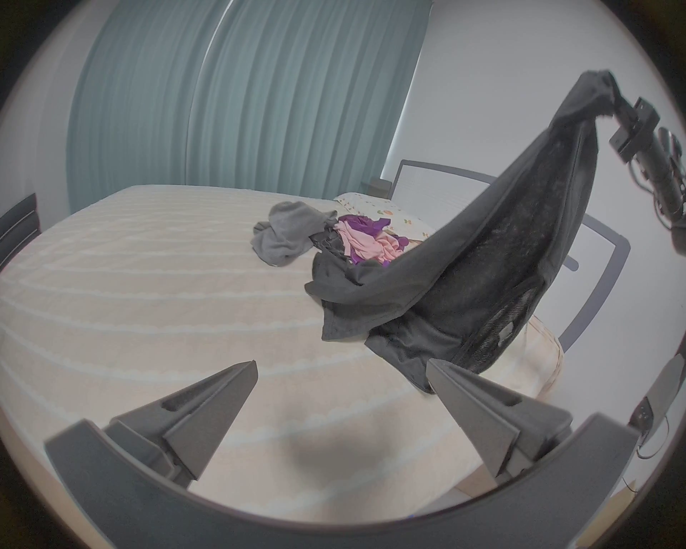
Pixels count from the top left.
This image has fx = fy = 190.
Tell me how far into the scene pixel 302,441 sits, measured from the camera. In cm, please. Just the number.

15.2

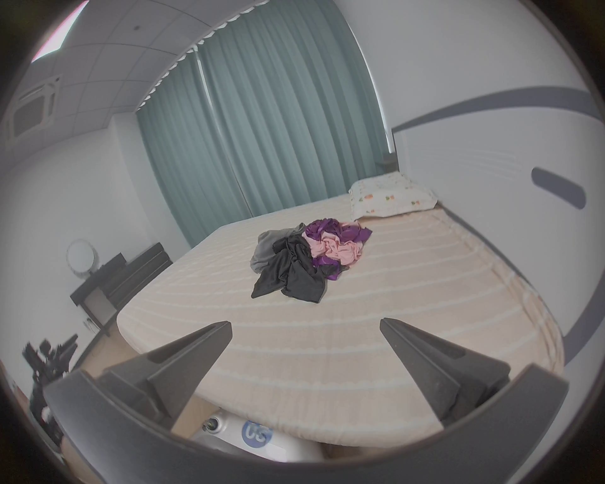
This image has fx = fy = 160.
Tell me how far into the scene pixel 232,113 sits, measured from the camera. In cm, please. Just the number.

145.2

